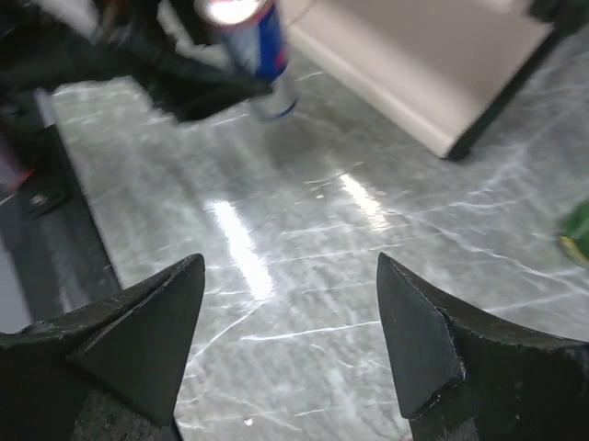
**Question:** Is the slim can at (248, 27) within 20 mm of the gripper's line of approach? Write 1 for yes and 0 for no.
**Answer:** 0

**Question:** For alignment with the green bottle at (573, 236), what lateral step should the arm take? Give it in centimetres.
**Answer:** Right 23.9 cm.

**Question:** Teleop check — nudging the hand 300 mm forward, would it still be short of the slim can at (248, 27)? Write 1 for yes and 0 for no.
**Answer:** 0

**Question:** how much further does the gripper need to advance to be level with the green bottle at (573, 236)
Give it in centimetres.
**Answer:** 10.6 cm.

